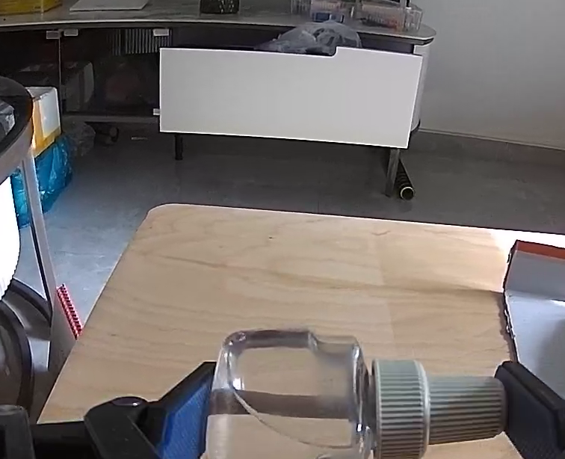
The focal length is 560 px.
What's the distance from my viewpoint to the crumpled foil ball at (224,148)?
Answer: I'd need a view that shows the crumpled foil ball, and this one doesn't.
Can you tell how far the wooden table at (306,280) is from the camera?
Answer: 45.2cm
